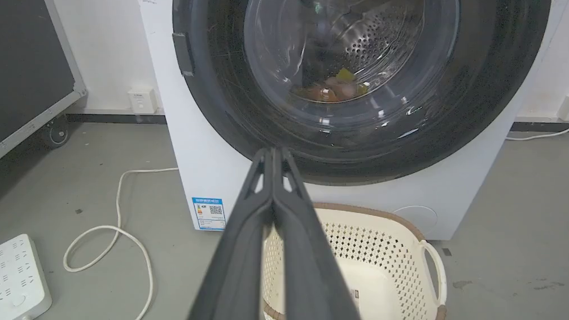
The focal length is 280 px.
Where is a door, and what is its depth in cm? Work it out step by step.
Pixel: (493, 83)
Edge pixels: (188, 63), (532, 63)
Apparent size = 532 - 188 = 344 px
Physical size ≈ 47.3 cm
Depth = focal length · physical size / apparent size = 280 · 47.3 / 344 = 38.5 cm
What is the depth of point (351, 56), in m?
0.448
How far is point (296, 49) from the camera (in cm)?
44.9
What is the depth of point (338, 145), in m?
0.471
